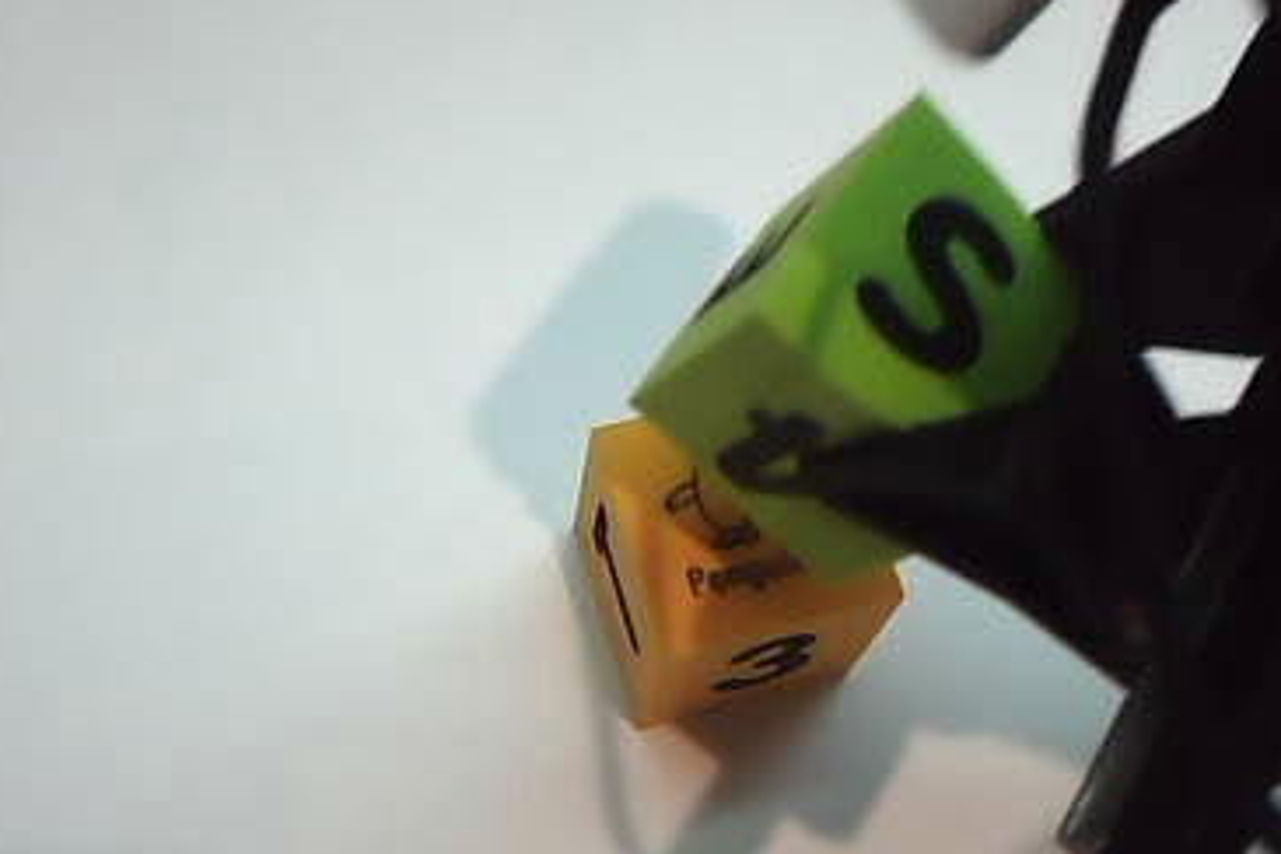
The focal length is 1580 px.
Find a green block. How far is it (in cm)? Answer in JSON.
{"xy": [897, 299], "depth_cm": 25.0}
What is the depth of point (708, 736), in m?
0.35
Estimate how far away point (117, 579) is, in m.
0.34
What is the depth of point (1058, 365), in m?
0.25
